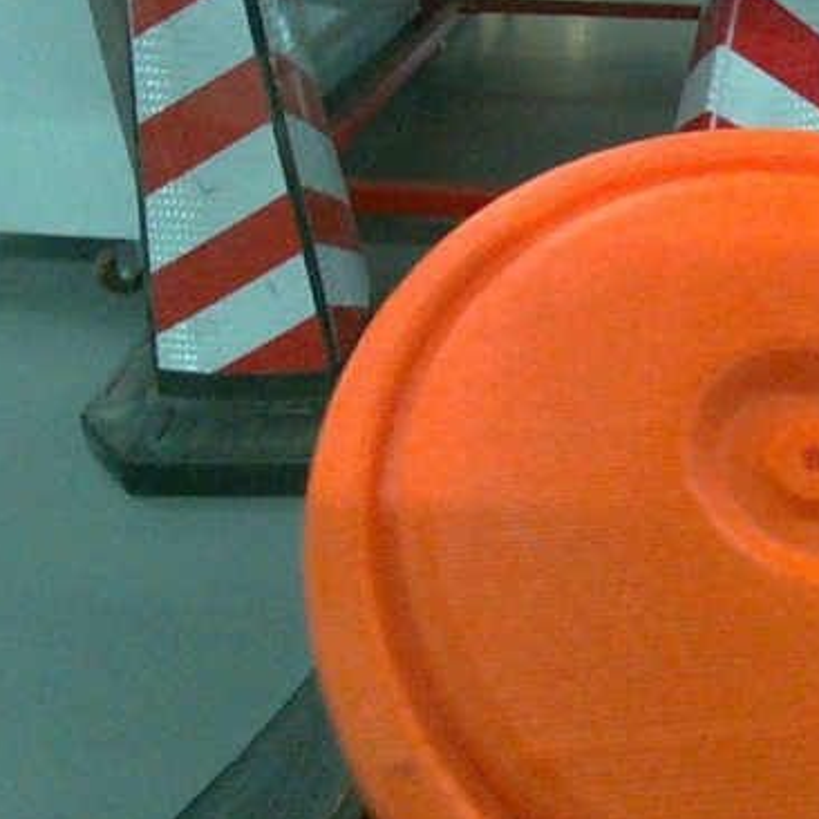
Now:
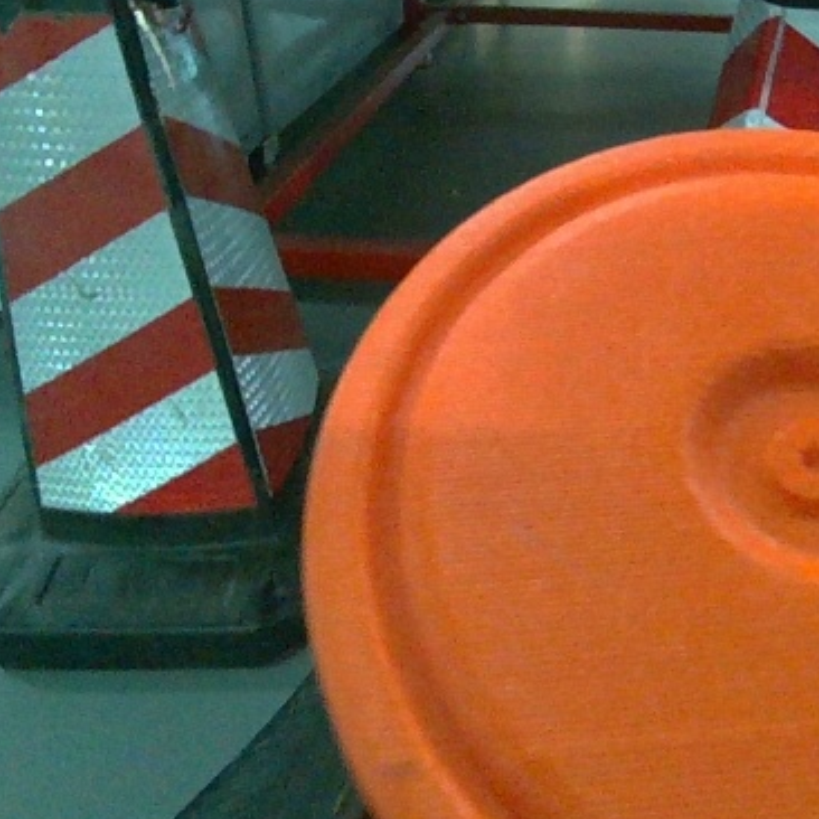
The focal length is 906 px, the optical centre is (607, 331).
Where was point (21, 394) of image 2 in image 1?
[147, 279]
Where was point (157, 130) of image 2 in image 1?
[266, 59]
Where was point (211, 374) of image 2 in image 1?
[298, 257]
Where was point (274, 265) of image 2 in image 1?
[340, 182]
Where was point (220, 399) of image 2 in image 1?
[304, 277]
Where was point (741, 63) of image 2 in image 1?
[711, 17]
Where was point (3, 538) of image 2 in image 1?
[124, 398]
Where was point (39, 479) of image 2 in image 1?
[157, 345]
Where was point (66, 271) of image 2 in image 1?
[191, 171]
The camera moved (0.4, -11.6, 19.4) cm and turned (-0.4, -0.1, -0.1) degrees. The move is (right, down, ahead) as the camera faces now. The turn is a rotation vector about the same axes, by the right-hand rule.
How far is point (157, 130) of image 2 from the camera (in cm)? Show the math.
Same point in image 1: (266, 59)
Lens distortion: small
Without the rotation = (266, 59) rotated by (0.4, 0.1, 0.1) degrees = (268, 52)
Shift in x = 268 - 157 = 111 px
Pixels from centre = 268 - 607 = -339 px
Depth = (focal length * move right - pixels from centre * move ahead) / shift = (906 * 0.4 - (-339) * 19.4) / 111 = (362.4 - (-6576.6)) / 111 = 6939 / 111 = 62.5 cm
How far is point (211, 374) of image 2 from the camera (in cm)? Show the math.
Same point in image 1: (298, 257)
Lens distortion: small
Without the rotation = (298, 257) rotated by (0.4, 0.1, 0.1) degrees = (300, 250)
Shift in y = 250 - 374 = -124 px
Pixels from centre = 250 - 331 = -81 px
Depth = (focal length * move down - pixels from centre * move ahead) / shift = (906 * (-11.6) - (-81) * 19.4) / (-124) = (-10509.6 - (-1571.4)) / (-124) = -8938.2 / (-124) = 72.1 cm
